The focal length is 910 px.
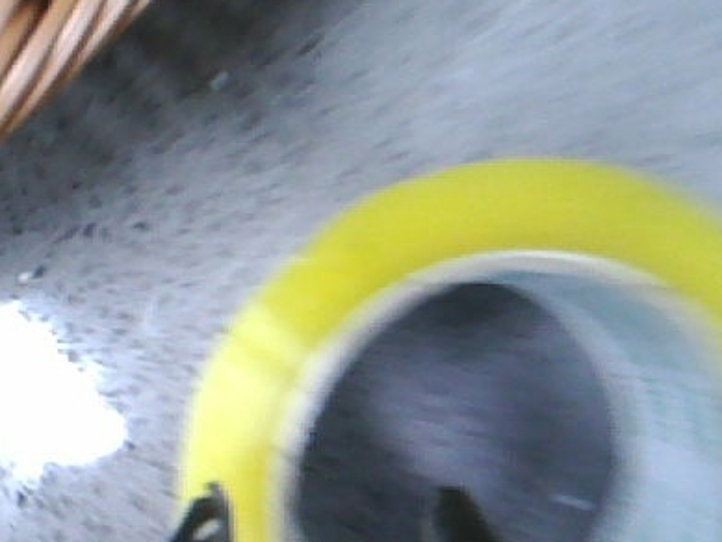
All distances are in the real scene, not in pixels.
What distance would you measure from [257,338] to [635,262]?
6.4 cm

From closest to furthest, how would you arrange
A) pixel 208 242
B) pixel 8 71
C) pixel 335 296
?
1. pixel 8 71
2. pixel 335 296
3. pixel 208 242

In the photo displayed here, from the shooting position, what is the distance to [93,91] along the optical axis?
0.610ft

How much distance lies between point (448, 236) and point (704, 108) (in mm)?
83

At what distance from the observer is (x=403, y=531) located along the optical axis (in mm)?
191

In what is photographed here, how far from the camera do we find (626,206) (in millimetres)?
154

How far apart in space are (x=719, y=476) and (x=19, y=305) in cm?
13.7

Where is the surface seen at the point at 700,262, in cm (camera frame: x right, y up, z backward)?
(5.6, 0.1, -15.4)

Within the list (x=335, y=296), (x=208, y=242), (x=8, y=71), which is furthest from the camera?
(x=208, y=242)

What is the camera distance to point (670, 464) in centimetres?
17.7

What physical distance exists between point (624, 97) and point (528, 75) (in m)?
0.021

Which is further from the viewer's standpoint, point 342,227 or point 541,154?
point 541,154

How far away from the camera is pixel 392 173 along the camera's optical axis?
194mm

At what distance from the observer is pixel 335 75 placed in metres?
0.193

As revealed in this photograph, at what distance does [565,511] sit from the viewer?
195 mm

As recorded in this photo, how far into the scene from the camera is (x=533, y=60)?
19.8 centimetres

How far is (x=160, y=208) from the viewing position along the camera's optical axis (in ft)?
0.615

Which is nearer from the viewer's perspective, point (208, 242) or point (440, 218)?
point (440, 218)

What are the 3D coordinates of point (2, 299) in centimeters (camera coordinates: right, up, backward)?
(-7.3, -0.6, -18.3)

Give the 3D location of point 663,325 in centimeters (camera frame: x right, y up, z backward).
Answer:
(5.3, -1.0, -16.2)

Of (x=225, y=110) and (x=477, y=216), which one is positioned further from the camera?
(x=225, y=110)

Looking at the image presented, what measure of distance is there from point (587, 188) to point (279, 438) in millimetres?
66

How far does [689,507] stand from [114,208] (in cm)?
12.6
